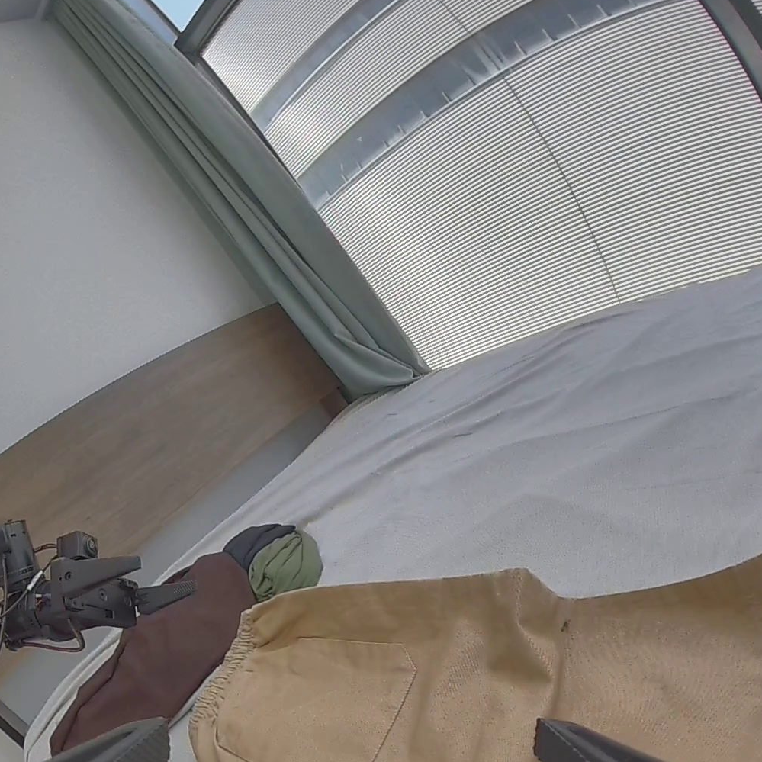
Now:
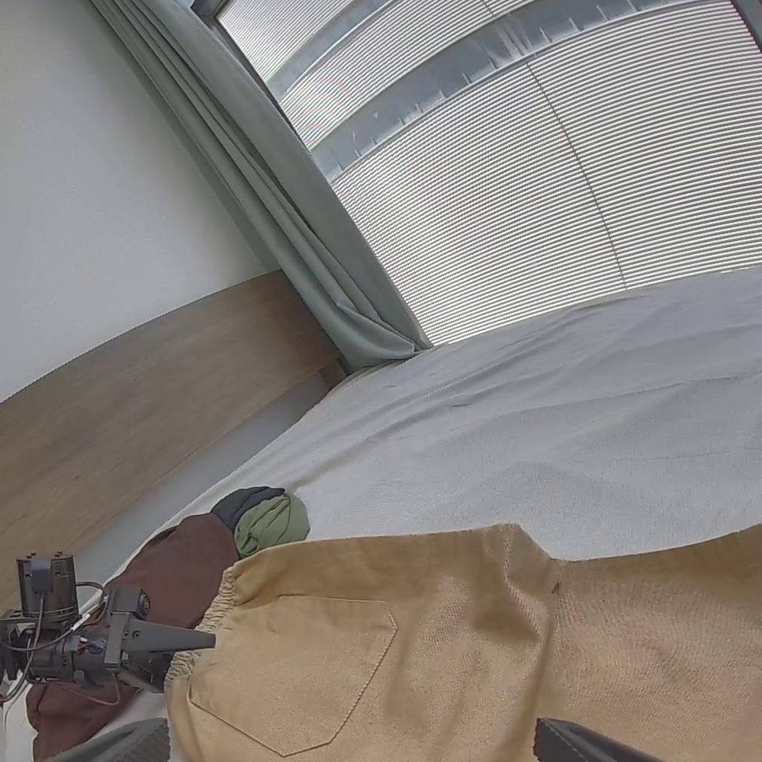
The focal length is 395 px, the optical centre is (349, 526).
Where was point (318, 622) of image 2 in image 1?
[339, 665]
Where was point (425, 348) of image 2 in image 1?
[423, 373]
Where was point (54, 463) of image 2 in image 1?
[65, 505]
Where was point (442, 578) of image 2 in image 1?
[457, 621]
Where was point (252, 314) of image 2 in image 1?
[252, 349]
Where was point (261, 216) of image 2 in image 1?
[255, 251]
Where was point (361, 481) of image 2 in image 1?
[370, 517]
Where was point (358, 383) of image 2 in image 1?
[360, 412]
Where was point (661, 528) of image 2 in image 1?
[663, 560]
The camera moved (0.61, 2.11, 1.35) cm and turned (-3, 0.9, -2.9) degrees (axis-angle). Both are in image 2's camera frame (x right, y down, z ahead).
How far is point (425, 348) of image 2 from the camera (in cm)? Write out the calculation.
In image 1: (423, 373)
Lens distortion: too large to triangulate
Depth by eye: about 122.1 cm
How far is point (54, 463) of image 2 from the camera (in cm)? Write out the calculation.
In image 1: (65, 505)
Lens distortion: too large to triangulate
Depth by eye: about 78.4 cm
